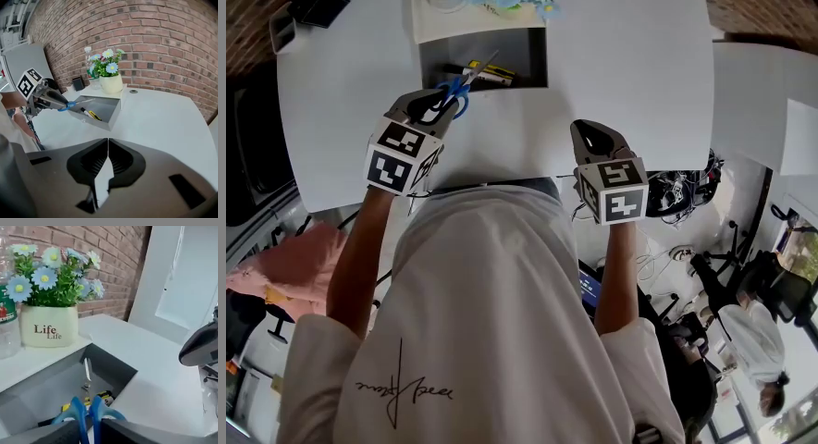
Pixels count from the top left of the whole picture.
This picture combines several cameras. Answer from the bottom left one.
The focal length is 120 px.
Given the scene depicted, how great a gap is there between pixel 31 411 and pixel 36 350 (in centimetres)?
11.1

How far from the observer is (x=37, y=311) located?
0.190 metres

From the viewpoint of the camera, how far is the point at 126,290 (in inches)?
46.00

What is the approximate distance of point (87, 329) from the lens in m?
0.533

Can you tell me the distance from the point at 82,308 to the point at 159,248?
0.963 meters

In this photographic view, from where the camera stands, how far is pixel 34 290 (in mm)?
168

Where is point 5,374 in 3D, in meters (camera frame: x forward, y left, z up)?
(0.134, 0.147, -0.054)

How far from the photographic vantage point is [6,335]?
15.4 cm

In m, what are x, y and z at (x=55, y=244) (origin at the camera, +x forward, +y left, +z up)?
(0.400, 0.187, 0.350)

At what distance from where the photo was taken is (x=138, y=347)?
19.13 inches

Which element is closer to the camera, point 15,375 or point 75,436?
point 75,436

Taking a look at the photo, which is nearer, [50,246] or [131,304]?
[50,246]

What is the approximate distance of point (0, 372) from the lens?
13.3 cm

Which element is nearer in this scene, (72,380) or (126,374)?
(72,380)

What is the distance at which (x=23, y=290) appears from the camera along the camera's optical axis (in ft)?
0.474

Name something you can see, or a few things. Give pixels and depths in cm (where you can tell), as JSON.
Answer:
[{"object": "box", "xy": [26, 401], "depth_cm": 16.3}, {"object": "scissors", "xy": [86, 406]}]

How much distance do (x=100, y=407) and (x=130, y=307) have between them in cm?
145.7

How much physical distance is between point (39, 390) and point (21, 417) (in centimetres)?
6.3
